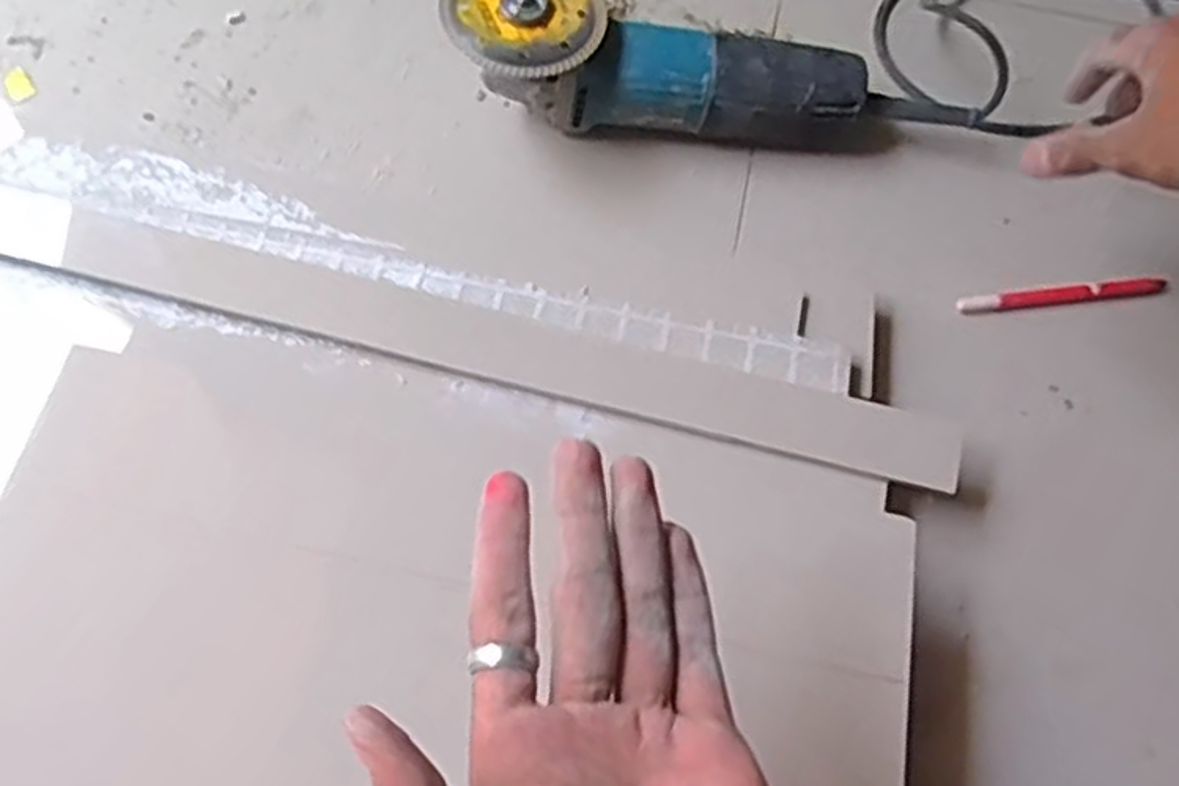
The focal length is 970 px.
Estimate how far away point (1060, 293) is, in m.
0.60
